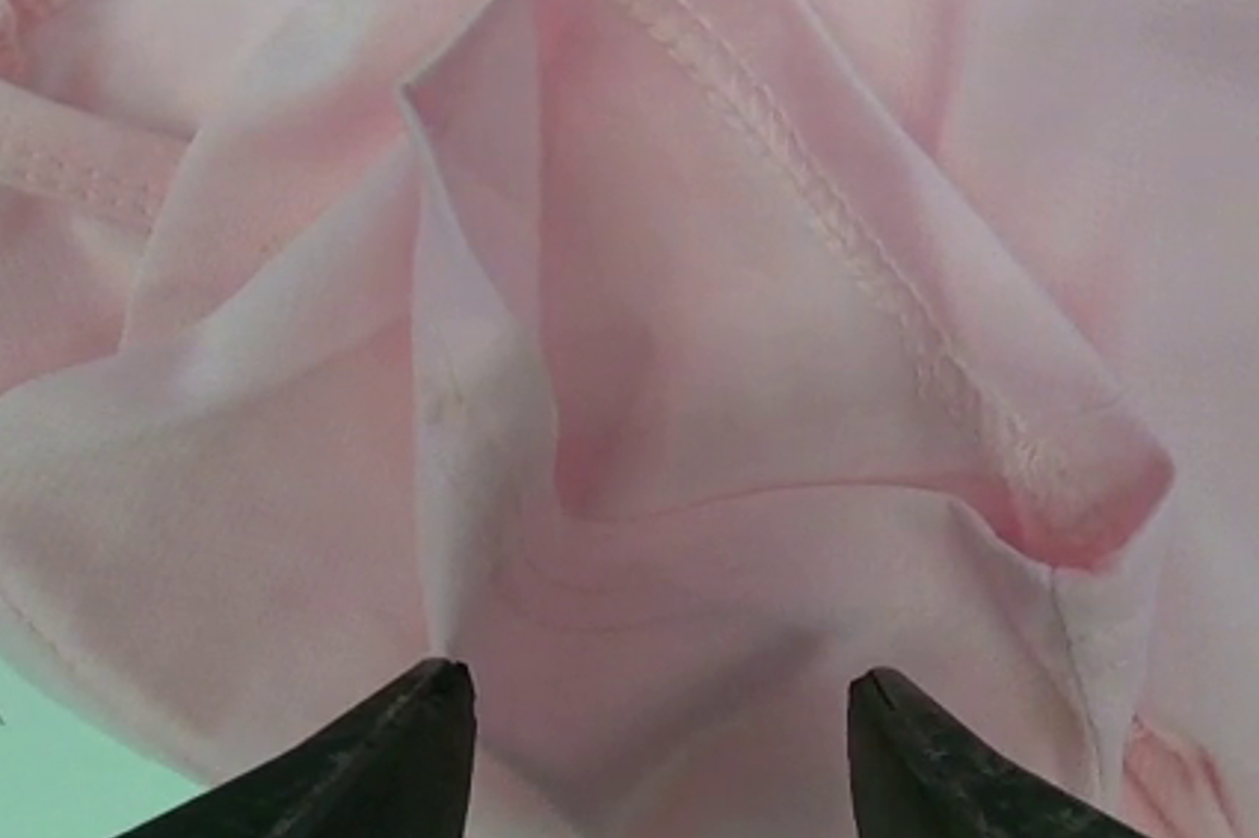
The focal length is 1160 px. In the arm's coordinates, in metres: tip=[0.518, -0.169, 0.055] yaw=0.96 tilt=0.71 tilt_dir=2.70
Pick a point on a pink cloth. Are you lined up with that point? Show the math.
Pink cloth: at (673, 276)
Going straight down, the gripper lands at: (670, 660)
Error right in the picture ≈ -0.001 m
Error up in the picture ≈ 0.052 m
Picture right, in the arm's axes = (cos(yaw), sin(yaw)) = (cos(0.96), sin(0.96)) = (0.574, 0.819)
Picture up, in the arm's axes = (-sin(yaw), cos(yaw)) = (-0.819, 0.574)
Move = error right × picture right + error up × picture up = -0.001 × (0.574, 0.819) + 0.052 × (-0.819, 0.574) = (-0.043, 0.029) m
Target = tip + move = (0.518, -0.169) + (-0.043, 0.029) = (0.475, -0.140) m
Length of the move = √((-0.043)² + 0.029²) = 0.052 m
Lined up (within 0.02 m)? 0.052 ≥ 0.02, so no
